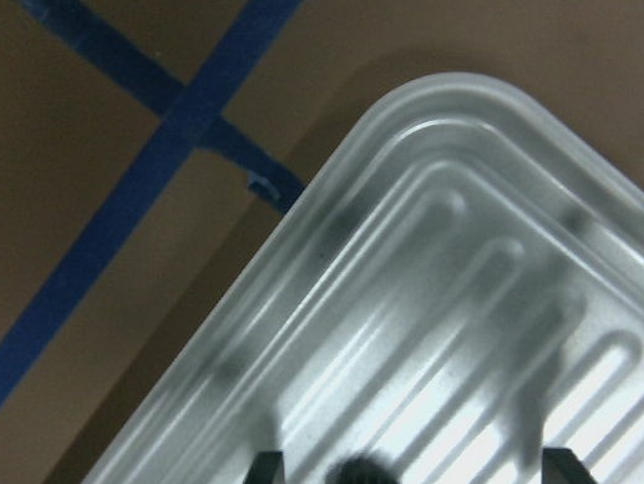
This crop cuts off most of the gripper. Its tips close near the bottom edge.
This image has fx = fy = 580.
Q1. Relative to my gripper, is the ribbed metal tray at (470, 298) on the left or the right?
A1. Right, judging by the image.

